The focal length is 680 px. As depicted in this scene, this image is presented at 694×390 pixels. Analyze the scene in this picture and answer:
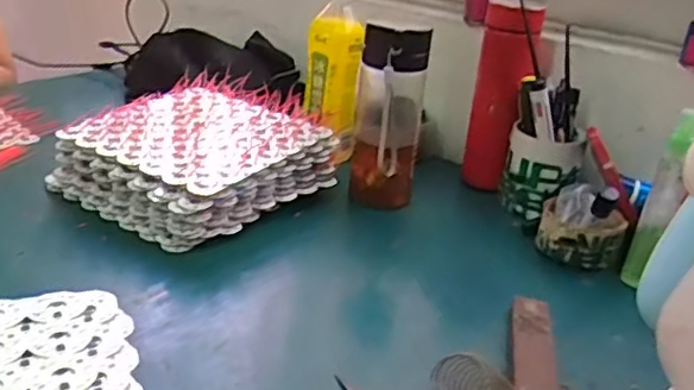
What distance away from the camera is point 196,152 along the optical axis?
0.67 m

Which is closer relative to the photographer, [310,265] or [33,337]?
[33,337]

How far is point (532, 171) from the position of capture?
715 mm

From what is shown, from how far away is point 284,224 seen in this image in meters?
0.70

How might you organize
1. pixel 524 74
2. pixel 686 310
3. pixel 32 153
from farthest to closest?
pixel 32 153
pixel 524 74
pixel 686 310

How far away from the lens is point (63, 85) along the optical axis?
1.09 meters

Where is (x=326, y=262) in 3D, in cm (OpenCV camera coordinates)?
(-2.3, 7.3, 73.5)

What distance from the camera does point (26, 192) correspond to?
0.69 m

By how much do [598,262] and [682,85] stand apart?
7.70 inches

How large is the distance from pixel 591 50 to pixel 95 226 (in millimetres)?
530

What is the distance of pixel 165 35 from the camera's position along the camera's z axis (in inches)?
38.75

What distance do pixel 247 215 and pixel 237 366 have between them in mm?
206

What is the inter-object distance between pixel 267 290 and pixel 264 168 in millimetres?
140

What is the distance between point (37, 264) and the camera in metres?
0.58

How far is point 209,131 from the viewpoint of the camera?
71.7 cm

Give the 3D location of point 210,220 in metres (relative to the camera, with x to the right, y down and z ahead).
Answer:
(-0.126, 0.024, 0.630)

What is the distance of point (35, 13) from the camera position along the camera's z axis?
4.584ft

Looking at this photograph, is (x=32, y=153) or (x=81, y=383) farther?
(x=32, y=153)

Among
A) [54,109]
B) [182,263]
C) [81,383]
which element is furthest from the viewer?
[54,109]

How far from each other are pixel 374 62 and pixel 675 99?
0.30 m

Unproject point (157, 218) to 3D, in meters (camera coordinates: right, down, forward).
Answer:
(-0.177, 0.022, 0.633)

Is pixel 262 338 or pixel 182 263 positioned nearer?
pixel 262 338

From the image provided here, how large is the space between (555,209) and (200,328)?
0.36 meters
